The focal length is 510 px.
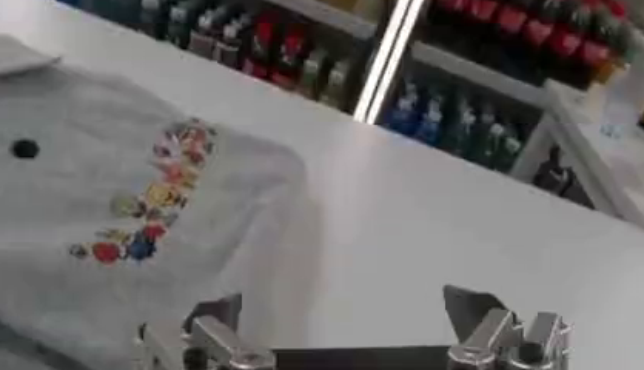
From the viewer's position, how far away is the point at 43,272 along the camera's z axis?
0.225 metres

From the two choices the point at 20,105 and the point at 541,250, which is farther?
the point at 541,250

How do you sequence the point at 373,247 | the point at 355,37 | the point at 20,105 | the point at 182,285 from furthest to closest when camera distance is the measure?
the point at 355,37 → the point at 373,247 → the point at 20,105 → the point at 182,285

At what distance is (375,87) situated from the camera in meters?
1.152

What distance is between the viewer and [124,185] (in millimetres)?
292

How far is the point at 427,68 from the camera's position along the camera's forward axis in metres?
1.411

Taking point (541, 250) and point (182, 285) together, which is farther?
point (541, 250)

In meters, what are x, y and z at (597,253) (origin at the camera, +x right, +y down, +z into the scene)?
(0.258, 0.064, 0.469)

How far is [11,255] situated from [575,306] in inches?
14.70

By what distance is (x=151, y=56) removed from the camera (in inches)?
19.05

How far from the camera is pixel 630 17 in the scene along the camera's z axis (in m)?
1.170

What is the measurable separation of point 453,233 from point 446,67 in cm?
88.3

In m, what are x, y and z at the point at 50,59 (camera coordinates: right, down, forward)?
(-0.175, -0.081, 0.333)

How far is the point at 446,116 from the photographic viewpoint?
4.359ft

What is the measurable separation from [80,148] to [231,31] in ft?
3.448

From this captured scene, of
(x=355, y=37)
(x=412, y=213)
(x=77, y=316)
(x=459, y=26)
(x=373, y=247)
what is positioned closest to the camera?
(x=77, y=316)

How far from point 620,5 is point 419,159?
0.934 metres

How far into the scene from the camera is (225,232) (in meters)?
0.297

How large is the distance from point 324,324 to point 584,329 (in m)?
0.209

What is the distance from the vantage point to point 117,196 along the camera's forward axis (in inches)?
11.18

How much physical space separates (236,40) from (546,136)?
76.4 centimetres

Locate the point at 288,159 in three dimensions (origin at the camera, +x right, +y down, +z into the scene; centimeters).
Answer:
(-2.4, -1.8, 36.8)

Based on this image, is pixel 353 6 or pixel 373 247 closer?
pixel 373 247
